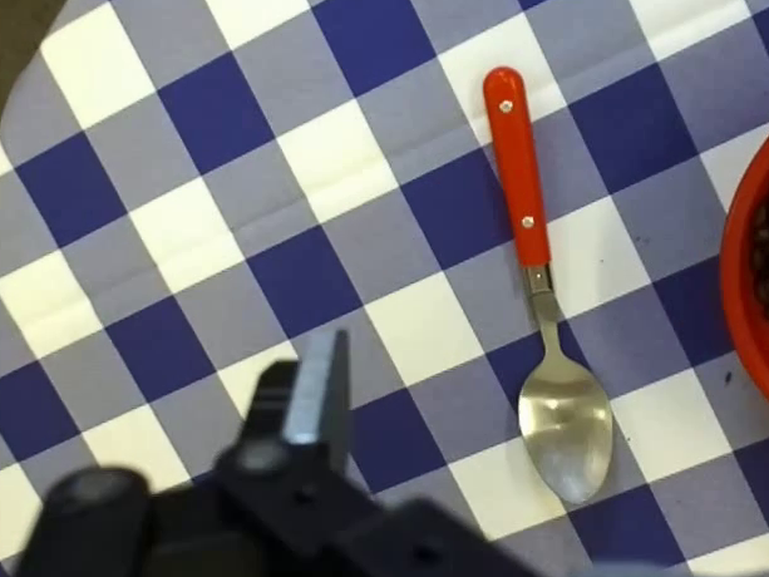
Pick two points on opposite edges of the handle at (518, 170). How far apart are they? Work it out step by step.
True size ≈ 8.5 cm
Edge pixels: (499, 68), (536, 264)
Size in the image = √((536 - 499)² + (264 - 68)²) = 199 px
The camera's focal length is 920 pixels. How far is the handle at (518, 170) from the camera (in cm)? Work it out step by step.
Depth = focal length × true size / size in the image = 920 × 8.5 / 199 = 39.3 cm
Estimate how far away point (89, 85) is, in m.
0.42
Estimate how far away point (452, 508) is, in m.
0.44
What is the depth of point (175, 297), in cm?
43.8
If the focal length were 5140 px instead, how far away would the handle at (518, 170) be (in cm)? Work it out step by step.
Depth = focal length × true size / size in the image = 5140 × 8.5 / 199 = 219.5 cm
